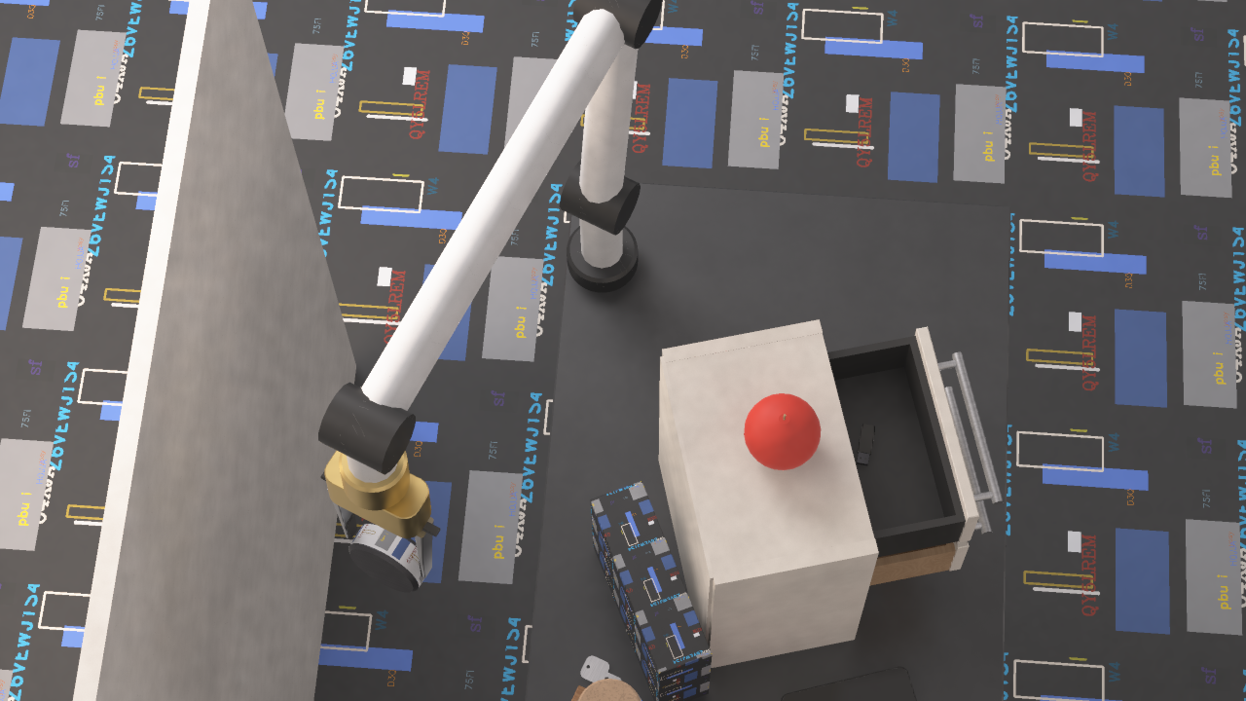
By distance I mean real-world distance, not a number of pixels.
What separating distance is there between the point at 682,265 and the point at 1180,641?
99.9 centimetres

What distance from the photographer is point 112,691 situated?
86.08 inches

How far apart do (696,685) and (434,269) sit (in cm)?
58.4

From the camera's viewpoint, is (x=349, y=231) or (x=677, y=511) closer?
(x=677, y=511)

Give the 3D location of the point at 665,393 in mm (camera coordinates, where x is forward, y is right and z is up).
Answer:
(2515, 44, -45)

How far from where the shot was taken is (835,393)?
2.477 metres

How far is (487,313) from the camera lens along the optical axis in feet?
11.738

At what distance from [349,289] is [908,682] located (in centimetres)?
125.8

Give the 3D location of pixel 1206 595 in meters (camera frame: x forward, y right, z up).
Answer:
(3.401, 0.812, -0.341)

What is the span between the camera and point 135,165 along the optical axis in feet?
12.068

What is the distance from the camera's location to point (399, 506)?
2.387m

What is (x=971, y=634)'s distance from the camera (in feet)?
8.833

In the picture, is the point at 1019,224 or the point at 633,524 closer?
the point at 633,524

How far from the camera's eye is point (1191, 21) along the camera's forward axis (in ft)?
12.332

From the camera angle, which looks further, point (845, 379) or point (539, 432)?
point (539, 432)

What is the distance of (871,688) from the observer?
266.1 centimetres

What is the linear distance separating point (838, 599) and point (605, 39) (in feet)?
2.058
